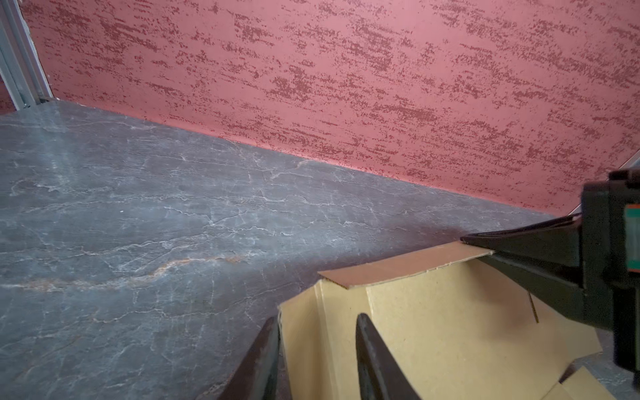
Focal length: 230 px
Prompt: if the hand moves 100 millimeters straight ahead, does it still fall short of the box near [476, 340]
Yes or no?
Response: no

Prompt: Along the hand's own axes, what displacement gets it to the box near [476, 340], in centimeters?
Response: Shift 13.3 centimeters to the right, 9.4 centimeters down and 5.4 centimeters forward.

